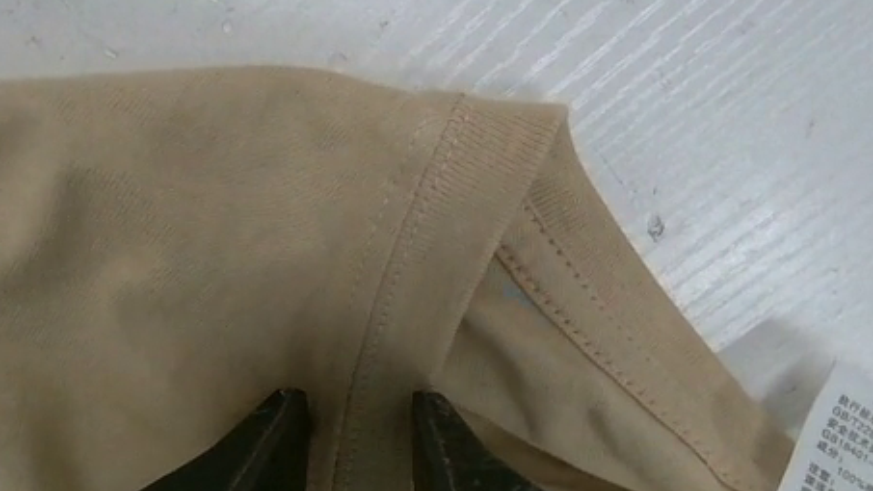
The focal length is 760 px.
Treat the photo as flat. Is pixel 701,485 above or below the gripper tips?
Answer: In the photo, pixel 701,485 is below the gripper tips.
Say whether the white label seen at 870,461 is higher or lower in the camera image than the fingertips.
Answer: In the camera image, the white label seen at 870,461 appears lower than the fingertips.
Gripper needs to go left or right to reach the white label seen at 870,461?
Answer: Right for the white label seen at 870,461.
